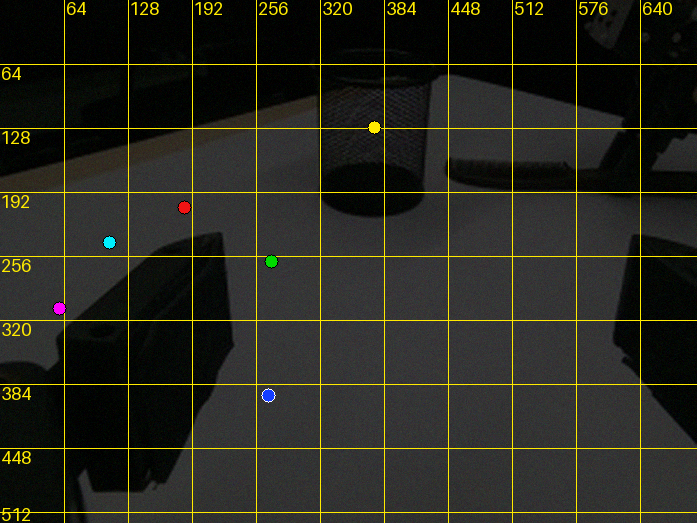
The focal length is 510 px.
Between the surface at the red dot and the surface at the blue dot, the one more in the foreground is the surface at the blue dot.
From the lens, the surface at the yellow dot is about 340 mm away.
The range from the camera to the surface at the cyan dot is 352 mm.
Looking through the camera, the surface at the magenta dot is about 296 mm away.
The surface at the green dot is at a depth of 332 mm.
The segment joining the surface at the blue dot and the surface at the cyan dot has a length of 180 mm.
